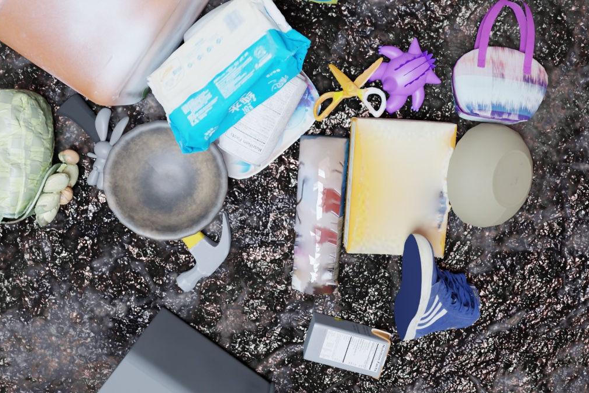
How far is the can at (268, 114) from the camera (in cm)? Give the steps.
Opposite edges: (222, 151), (305, 81)
Real span across the line of sight ~ 14.8 cm
Span in the image = sqrt((305 - 222)**2 + (151 - 81)**2) = 109 px
Focal length ~ 540 px
Distance from the camera = focal length * real span / span in the image = 540 * 14.8 / 109 = 73.3 cm
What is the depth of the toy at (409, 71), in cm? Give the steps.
Opposite edges: (414, 37), (414, 110)
Real span across the line of sight ~ 10.3 cm
Span in the image = 110 - 37 = 73 px
Distance from the camera = focal length * real span / span in the image = 540 * 10.3 / 73 = 76.2 cm
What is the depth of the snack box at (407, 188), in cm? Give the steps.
Opposite edges: (400, 119), (400, 255)
Real span across the line of sight ~ 19.7 cm
Span in the image = 255 - 119 = 136 px
Distance from the camera = focal length * real span / span in the image = 540 * 19.7 / 136 = 78.2 cm
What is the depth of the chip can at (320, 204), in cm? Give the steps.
Opposite edges: (324, 135), (314, 294)
Real span across the line of sight ~ 23.2 cm
Span in the image = sqrt((324 - 314)**2 + (294 - 135)**2) = 159 px
Distance from the camera = focal length * real span / span in the image = 540 * 23.2 / 159 = 78.8 cm
